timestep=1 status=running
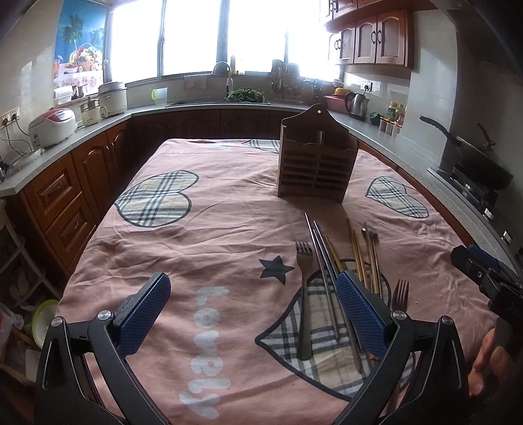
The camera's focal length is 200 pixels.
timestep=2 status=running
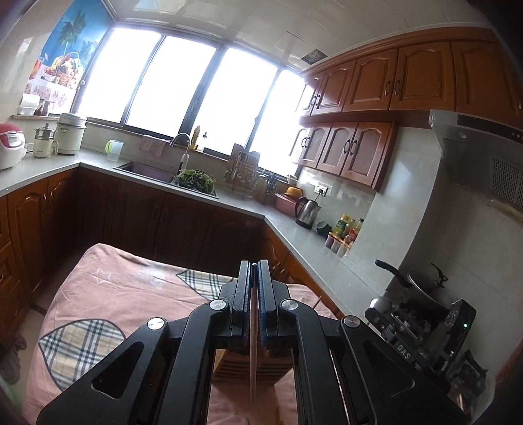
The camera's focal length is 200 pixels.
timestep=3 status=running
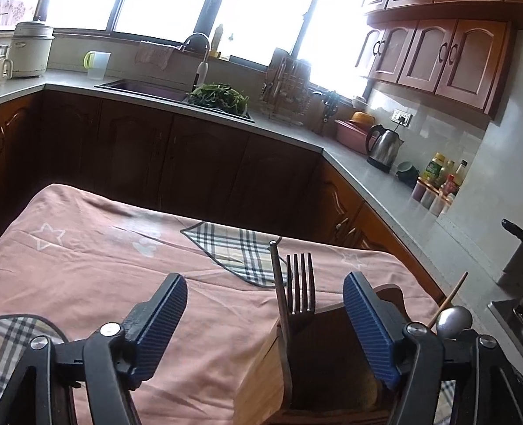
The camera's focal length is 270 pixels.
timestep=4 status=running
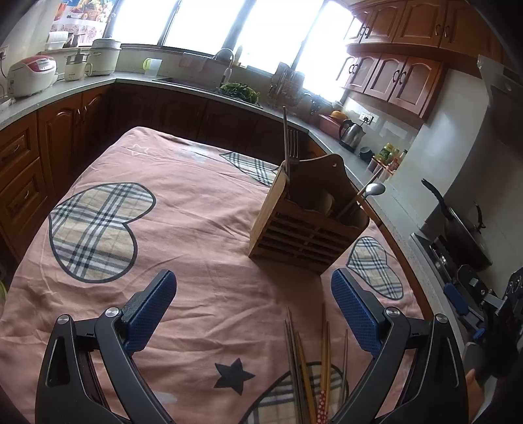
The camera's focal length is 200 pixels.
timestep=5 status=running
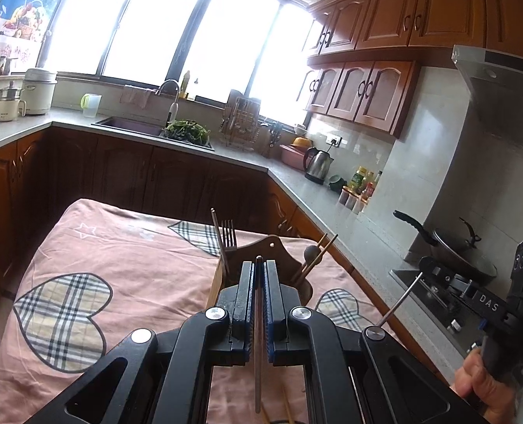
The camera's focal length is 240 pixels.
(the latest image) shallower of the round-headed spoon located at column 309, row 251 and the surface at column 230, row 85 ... The round-headed spoon located at column 309, row 251.
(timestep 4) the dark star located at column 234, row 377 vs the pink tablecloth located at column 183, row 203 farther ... The pink tablecloth.
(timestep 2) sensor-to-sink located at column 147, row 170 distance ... 1459 mm.
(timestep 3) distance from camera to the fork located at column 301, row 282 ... 177 mm.
